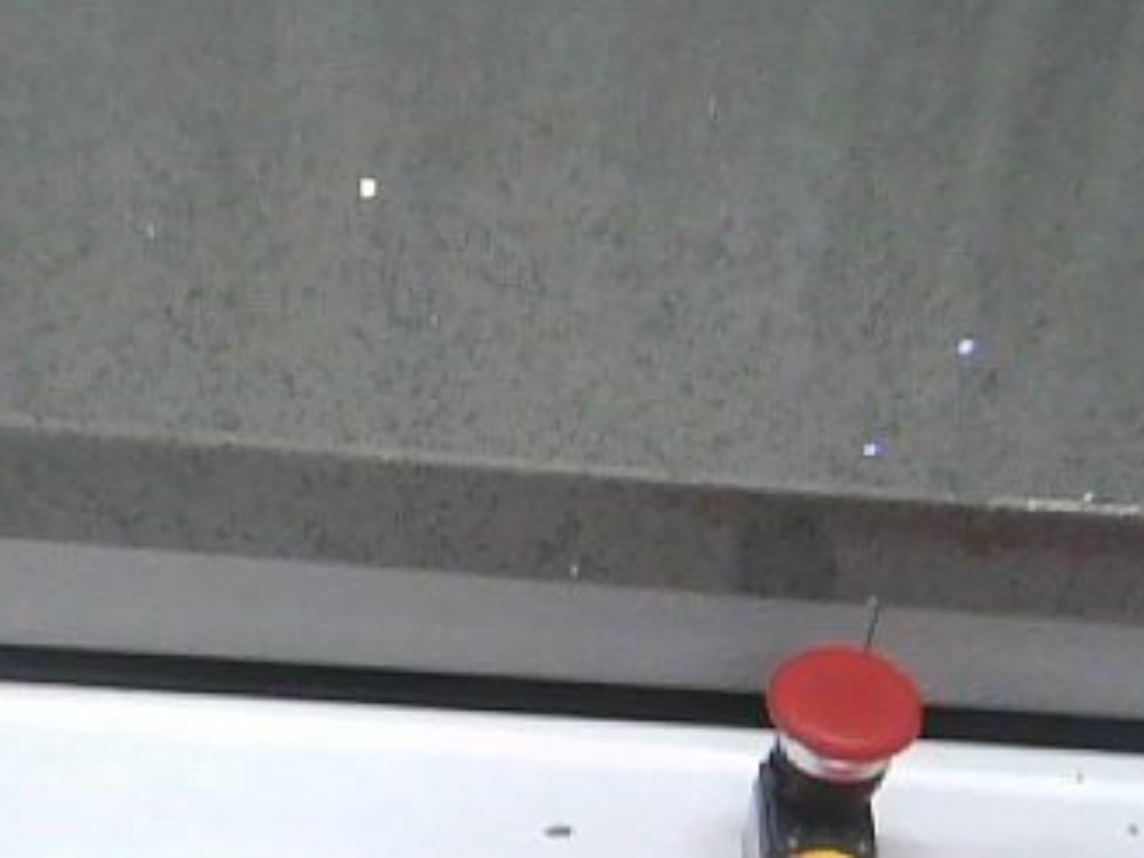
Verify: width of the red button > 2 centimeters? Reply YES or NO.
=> YES
